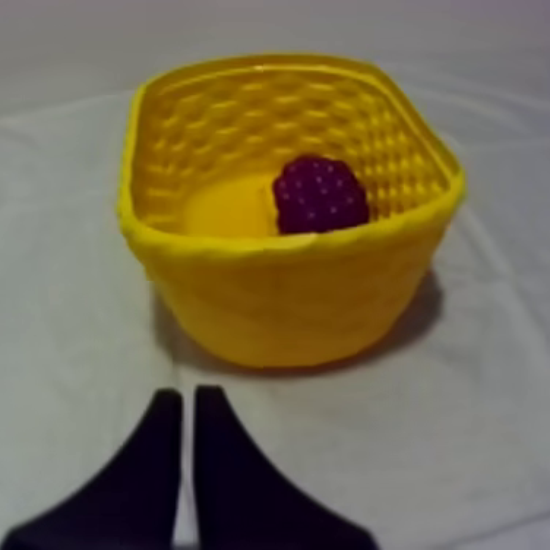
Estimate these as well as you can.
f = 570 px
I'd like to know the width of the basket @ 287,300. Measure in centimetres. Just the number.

15.8

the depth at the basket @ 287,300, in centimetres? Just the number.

26.2

